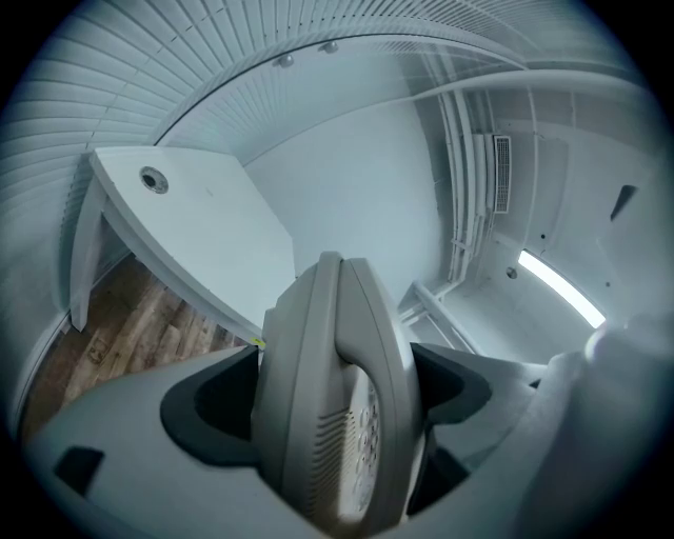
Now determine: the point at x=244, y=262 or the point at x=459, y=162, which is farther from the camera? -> point at x=459, y=162
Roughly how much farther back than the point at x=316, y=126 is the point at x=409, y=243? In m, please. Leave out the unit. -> 1.07
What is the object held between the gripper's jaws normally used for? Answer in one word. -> Calling
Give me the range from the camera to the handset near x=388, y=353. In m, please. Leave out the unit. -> 0.08
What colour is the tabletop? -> White
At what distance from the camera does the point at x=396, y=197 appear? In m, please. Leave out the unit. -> 1.72
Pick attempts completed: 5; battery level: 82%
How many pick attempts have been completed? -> 5 pick attempts
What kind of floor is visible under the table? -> Brown wood-look planks
